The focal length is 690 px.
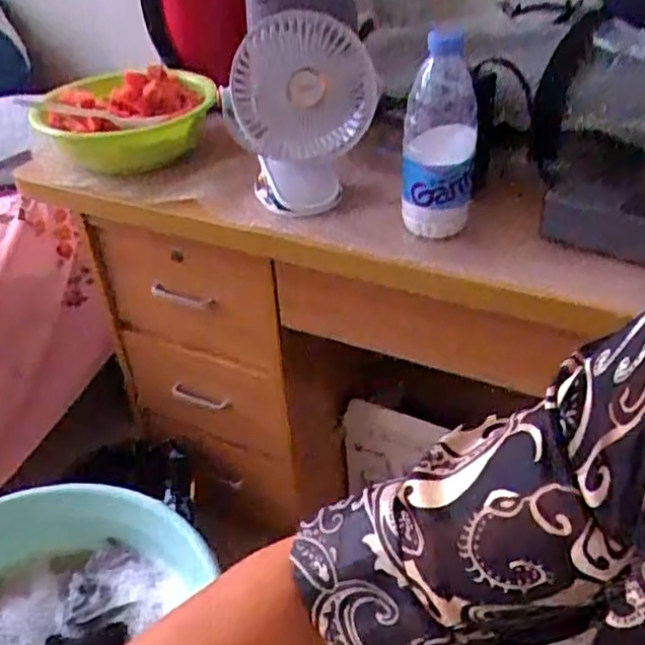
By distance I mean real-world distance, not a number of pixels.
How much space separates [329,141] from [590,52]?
343 millimetres

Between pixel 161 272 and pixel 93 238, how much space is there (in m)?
0.164

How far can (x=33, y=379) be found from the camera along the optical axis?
1.223 m

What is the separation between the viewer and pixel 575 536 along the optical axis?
0.903 feet

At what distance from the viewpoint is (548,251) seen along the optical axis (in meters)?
0.744

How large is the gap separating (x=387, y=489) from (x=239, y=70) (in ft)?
1.882

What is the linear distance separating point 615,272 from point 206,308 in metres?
0.560

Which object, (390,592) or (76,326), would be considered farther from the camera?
(76,326)

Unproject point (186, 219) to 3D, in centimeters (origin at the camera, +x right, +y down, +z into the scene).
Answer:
(-16.0, -12.1, 81.2)

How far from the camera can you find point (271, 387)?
3.640 ft

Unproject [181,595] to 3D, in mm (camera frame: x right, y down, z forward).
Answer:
(-136, 263, 666)

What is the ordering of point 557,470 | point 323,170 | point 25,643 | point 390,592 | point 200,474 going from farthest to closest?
1. point 200,474
2. point 323,170
3. point 25,643
4. point 390,592
5. point 557,470

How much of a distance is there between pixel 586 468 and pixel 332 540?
14.0 centimetres

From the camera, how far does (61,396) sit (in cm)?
128.7

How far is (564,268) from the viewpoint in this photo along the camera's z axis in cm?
73.6

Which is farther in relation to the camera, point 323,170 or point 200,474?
point 200,474

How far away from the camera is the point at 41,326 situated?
47.84 inches

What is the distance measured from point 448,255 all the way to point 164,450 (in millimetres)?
632

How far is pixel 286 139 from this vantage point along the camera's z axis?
0.785 m

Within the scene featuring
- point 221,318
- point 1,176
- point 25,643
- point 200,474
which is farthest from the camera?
point 1,176

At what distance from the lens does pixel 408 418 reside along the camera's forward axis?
1.231m

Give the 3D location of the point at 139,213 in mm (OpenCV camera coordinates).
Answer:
(-221, -132, 835)

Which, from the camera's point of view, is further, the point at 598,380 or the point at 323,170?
the point at 323,170
